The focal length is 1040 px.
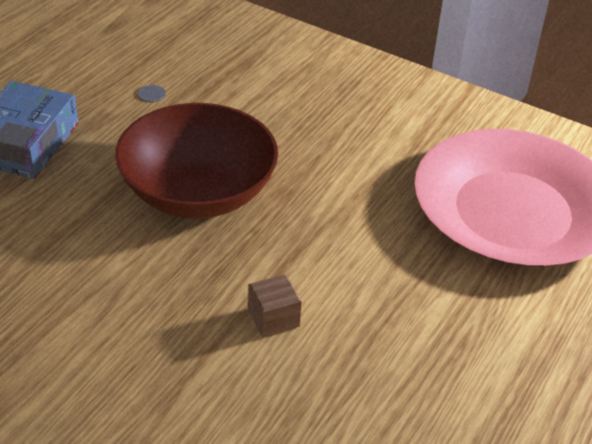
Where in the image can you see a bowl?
[196, 159]

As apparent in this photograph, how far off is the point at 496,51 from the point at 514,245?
1.427 metres

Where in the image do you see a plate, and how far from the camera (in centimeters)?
[518, 196], 89.3 centimeters

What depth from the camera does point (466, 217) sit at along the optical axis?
871 mm

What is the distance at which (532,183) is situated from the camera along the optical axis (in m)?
0.907

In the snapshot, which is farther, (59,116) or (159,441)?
(59,116)

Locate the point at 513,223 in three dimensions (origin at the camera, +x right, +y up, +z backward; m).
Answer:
(0.182, -0.001, -0.867)

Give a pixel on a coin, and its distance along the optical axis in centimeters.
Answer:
(151, 93), 98.1 centimeters

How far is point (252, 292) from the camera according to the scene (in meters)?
0.762

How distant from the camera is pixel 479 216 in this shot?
2.861 ft

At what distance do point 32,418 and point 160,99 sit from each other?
37.0 centimetres

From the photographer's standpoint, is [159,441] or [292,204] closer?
[159,441]

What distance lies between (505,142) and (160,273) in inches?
13.15

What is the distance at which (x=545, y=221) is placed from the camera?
87.1 centimetres

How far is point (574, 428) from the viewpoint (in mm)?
719

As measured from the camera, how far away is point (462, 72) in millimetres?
2031

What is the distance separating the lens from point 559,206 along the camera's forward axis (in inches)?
34.89

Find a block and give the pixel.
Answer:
(274,305)

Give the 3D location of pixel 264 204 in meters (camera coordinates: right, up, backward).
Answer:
(-0.026, 0.014, -0.876)

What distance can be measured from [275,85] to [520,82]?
1.626m

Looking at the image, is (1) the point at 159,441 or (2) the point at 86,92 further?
(2) the point at 86,92
